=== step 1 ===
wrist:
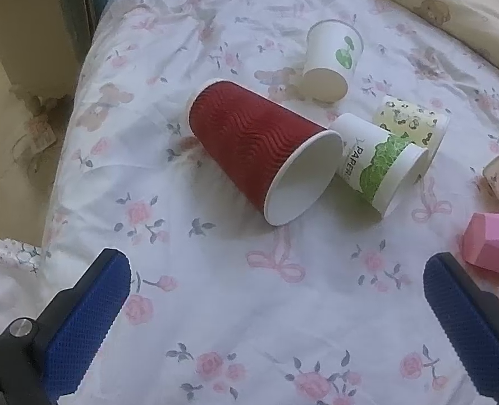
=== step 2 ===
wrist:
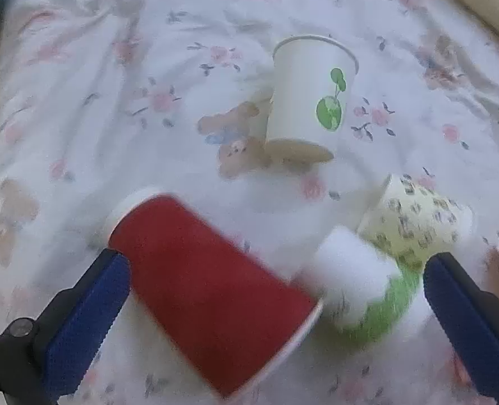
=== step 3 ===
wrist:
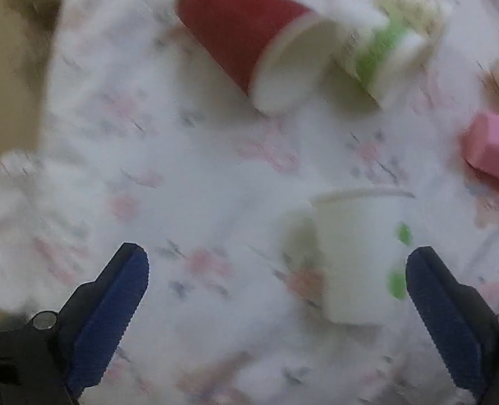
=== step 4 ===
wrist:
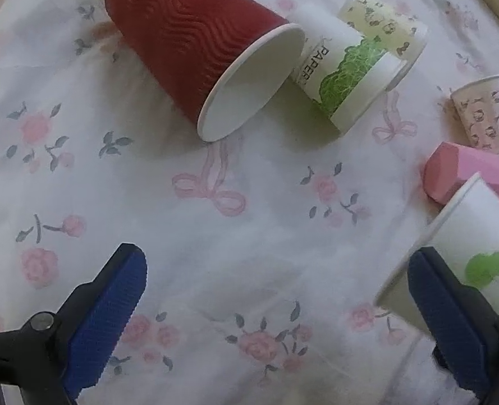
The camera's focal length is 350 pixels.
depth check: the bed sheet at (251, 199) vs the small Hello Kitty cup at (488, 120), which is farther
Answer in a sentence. Between the small Hello Kitty cup at (488, 120) and the bed sheet at (251, 199), the one that lies farther from the camera is the small Hello Kitty cup.
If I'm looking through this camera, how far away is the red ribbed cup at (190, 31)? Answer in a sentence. The distance from the camera to the red ribbed cup at (190, 31) comes out to 0.159 m.
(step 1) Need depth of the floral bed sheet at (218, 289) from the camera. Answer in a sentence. The floral bed sheet at (218, 289) lies at roughly 0.252 m from the camera.
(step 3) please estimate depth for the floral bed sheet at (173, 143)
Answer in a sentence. The estimated depth of the floral bed sheet at (173, 143) from the camera is 0.254 m.
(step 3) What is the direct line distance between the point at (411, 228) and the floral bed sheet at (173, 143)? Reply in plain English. Straight-line distance, the point at (411, 228) to the floral bed sheet at (173, 143): 0.197 m.
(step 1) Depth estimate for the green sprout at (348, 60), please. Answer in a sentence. The green sprout at (348, 60) sits 0.344 m from the camera.
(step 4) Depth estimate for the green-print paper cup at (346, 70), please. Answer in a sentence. The green-print paper cup at (346, 70) is at a depth of 0.200 m.
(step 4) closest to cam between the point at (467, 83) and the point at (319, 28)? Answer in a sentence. Of the point at (467, 83) and the point at (319, 28), the camera is closer to the point at (319, 28).
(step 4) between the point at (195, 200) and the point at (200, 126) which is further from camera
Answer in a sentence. Given the point at (195, 200) and the point at (200, 126), the farther one from the lens is the point at (195, 200).
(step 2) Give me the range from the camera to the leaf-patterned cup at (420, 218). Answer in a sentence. From the look of it, the leaf-patterned cup at (420, 218) is 0.213 m from the camera.
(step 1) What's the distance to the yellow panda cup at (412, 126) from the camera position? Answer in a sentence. The yellow panda cup at (412, 126) is at a depth of 0.292 m.
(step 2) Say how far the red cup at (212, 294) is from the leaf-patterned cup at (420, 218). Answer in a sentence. From the red cup at (212, 294) to the leaf-patterned cup at (420, 218) it is 0.142 m.
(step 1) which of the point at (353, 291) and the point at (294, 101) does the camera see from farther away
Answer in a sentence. Of the pair the point at (353, 291) and the point at (294, 101), the one farther out is the point at (294, 101).
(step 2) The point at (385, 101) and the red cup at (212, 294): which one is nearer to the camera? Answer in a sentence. Between the point at (385, 101) and the red cup at (212, 294), the lens is nearest to the red cup at (212, 294).
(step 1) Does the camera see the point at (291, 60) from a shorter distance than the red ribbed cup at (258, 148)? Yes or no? No.
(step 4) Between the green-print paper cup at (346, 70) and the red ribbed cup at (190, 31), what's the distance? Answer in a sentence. Measured in 3D, the distance from the green-print paper cup at (346, 70) to the red ribbed cup at (190, 31) is 0.101 m.
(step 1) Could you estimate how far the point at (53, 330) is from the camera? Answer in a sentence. The camera sees the point at (53, 330) at a depth of 0.072 m.
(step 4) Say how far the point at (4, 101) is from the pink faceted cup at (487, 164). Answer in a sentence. The pink faceted cup at (487, 164) lies at a distance from the point at (4, 101) of about 0.352 m.
